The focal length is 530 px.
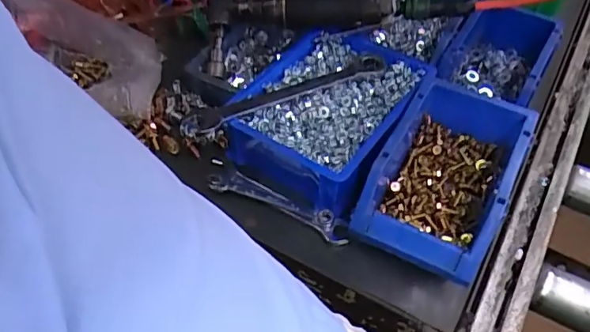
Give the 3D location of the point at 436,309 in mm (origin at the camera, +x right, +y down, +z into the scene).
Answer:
(121, 123, 451)

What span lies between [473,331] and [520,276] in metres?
0.08

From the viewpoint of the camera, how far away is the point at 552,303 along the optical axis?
493 mm

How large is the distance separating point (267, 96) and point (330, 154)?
0.288 ft

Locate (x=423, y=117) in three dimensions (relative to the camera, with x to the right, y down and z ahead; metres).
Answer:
(0.128, -0.049, 0.527)

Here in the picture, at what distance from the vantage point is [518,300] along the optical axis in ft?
1.53

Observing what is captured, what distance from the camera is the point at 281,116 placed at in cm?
51.6

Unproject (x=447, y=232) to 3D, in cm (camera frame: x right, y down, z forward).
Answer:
(13.4, 5.8, 46.3)

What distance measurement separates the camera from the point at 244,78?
60.1cm

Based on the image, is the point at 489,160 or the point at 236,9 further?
the point at 236,9

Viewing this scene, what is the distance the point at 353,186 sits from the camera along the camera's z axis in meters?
0.49

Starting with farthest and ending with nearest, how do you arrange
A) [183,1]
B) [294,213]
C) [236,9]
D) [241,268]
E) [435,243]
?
1. [183,1]
2. [236,9]
3. [294,213]
4. [435,243]
5. [241,268]

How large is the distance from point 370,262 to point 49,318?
36.6 centimetres

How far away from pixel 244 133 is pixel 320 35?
139 mm

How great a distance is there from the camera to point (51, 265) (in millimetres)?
143

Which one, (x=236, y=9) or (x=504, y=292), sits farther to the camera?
(x=236, y=9)

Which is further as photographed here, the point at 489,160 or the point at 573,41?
the point at 573,41

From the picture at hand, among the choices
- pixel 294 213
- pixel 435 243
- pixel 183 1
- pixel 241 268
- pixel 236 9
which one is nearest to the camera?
pixel 241 268

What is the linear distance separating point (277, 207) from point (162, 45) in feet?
0.89

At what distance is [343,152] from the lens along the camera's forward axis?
0.50m

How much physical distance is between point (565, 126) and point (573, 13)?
0.21m

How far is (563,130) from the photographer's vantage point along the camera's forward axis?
61.2cm

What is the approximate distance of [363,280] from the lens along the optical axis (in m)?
0.48
